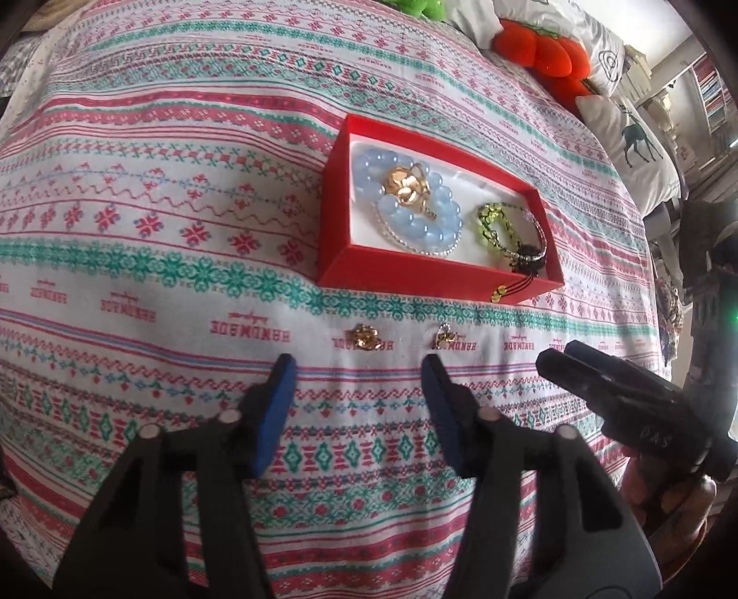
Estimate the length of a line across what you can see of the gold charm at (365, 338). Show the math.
Real size ≈ 1.7 cm
Endpoints: (361, 324), (370, 350)
Apparent size = √((370 - 361)² + (350 - 324)²) = 28 px
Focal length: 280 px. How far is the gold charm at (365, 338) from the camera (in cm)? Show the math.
Distance = focal length × real size / apparent size = 280 × 1.7 / 28 = 17.0 cm
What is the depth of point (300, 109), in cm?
18.6
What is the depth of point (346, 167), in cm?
13.8
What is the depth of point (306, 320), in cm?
15.8
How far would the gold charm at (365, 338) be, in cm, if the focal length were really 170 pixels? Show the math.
Distance = focal length × real size / apparent size = 170 × 1.7 / 28 = 10.3 cm
